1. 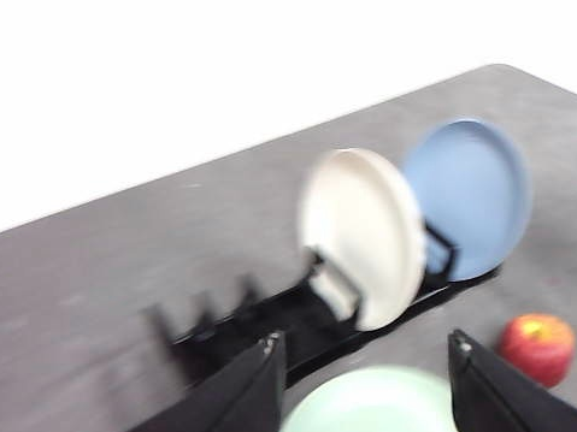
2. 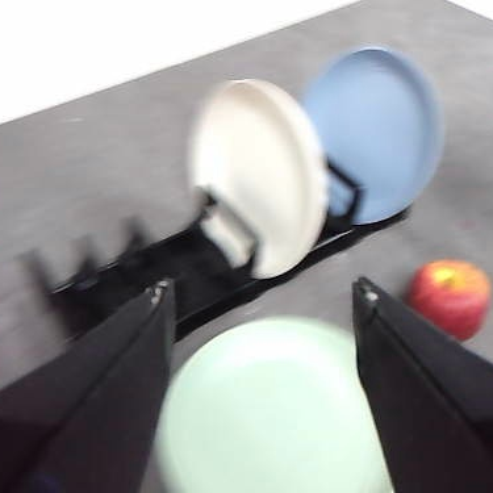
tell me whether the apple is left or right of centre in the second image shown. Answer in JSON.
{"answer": "right"}
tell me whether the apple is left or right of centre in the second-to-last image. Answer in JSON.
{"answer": "right"}
